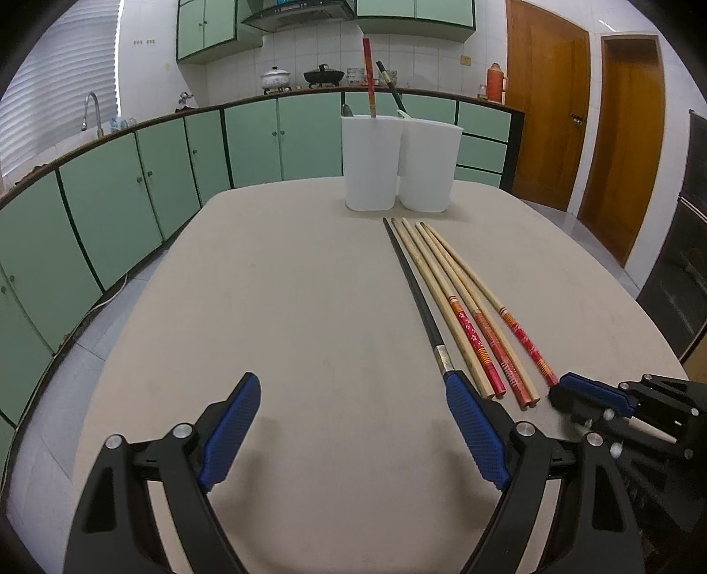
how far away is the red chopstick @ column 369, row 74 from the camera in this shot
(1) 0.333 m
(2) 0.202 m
(2) 0.202 m

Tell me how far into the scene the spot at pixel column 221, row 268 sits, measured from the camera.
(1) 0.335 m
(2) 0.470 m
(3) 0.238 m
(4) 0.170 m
(3) 0.238 m

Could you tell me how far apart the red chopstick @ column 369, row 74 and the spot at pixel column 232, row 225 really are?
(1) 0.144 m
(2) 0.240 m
(2) 0.240 m

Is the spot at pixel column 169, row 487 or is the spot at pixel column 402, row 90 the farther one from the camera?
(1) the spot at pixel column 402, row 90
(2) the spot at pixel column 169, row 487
(1) the spot at pixel column 402, row 90

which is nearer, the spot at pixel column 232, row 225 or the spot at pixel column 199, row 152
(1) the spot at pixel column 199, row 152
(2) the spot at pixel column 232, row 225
(2) the spot at pixel column 232, row 225

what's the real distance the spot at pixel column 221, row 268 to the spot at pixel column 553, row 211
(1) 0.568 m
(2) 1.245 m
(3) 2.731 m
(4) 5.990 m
(3) 2.731 m

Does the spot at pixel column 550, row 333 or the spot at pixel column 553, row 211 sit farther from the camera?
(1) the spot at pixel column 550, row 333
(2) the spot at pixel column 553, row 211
(2) the spot at pixel column 553, row 211

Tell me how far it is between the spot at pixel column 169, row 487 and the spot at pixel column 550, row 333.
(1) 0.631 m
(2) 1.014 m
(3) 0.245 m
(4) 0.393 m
(3) 0.245 m

